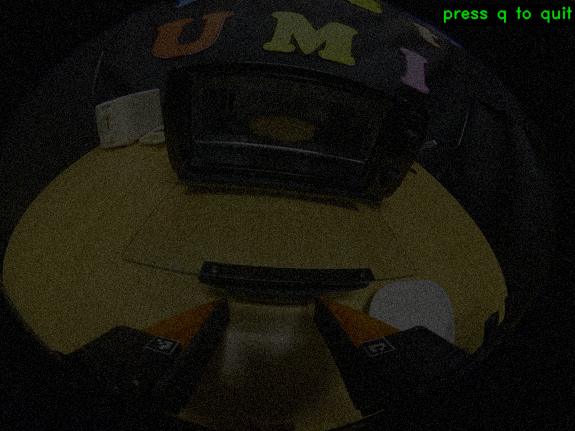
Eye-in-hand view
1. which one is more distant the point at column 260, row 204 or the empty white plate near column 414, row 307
the point at column 260, row 204
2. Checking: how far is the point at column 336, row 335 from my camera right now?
around 8.9 centimeters
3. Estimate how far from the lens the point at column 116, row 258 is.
around 13.5 centimeters
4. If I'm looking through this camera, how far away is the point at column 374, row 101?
around 18.0 centimeters
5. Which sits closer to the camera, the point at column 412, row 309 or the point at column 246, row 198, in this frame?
the point at column 412, row 309
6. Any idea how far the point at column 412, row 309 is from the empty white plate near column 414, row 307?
around 0.6 centimeters
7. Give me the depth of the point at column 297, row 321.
around 13.5 centimeters
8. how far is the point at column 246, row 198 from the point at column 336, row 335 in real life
around 20.4 centimeters
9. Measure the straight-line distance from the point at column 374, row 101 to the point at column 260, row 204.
around 21.2 centimeters
